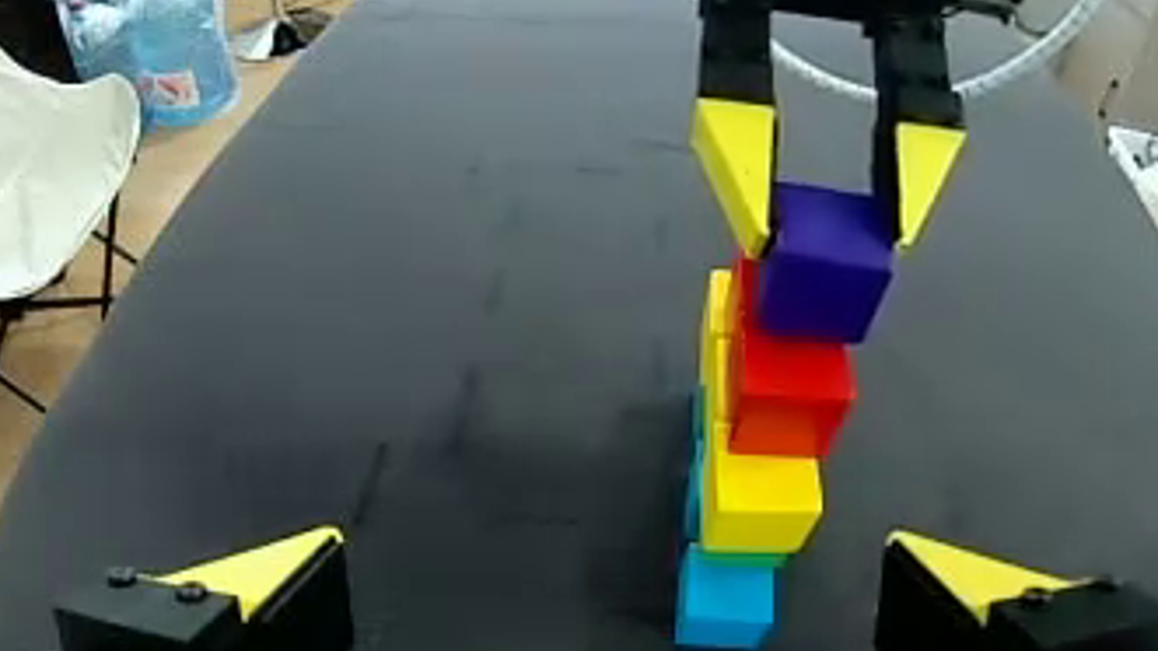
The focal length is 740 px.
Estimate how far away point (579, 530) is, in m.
0.282
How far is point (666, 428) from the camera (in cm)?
32.1
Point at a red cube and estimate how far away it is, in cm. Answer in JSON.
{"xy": [792, 397], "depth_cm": 19.1}
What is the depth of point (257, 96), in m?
1.985
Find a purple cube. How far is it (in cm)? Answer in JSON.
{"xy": [830, 260], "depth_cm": 17.8}
